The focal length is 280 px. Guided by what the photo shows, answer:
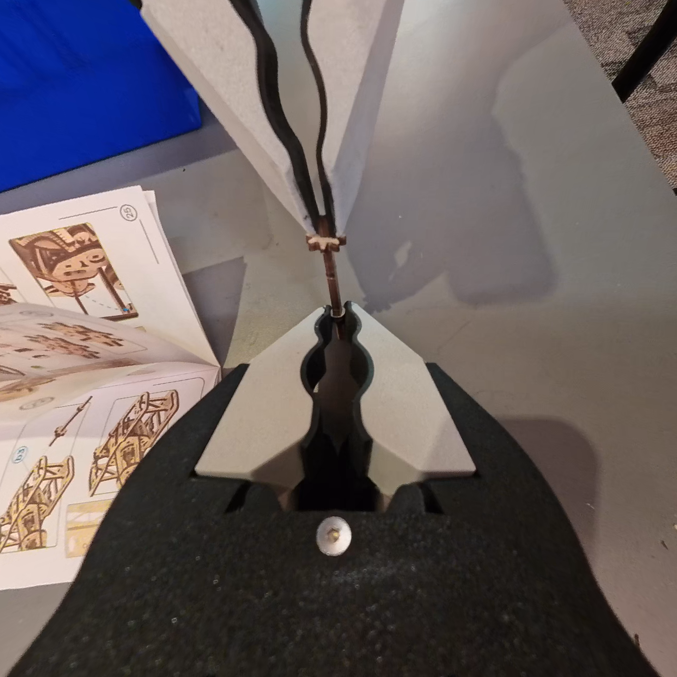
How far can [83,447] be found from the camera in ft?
0.450

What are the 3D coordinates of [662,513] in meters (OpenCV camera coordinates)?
(0.131, 0.071, 0.115)

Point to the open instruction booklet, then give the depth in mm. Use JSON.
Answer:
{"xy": [91, 329], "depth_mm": 90}

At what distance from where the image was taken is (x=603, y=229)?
0.481 feet

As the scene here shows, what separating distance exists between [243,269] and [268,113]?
101mm

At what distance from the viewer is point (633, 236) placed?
0.144m

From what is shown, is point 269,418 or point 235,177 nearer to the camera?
point 269,418

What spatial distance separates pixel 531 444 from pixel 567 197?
0.431ft

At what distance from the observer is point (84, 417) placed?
0.143 meters

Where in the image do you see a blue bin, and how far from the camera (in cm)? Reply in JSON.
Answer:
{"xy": [73, 91], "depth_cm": 16.0}

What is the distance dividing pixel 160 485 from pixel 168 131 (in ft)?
0.764

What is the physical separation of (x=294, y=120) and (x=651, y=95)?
1348 mm

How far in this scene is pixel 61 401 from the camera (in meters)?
0.134

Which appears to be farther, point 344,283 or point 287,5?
point 287,5

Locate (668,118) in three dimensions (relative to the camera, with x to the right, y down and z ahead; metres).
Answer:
(0.986, -0.659, 0.850)

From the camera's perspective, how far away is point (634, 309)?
0.444 feet

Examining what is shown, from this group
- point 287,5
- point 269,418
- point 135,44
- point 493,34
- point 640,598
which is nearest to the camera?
point 269,418

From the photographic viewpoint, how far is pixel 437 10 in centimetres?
19.9

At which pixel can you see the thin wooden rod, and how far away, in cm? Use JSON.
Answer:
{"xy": [332, 282], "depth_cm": 11.6}

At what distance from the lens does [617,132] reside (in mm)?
159
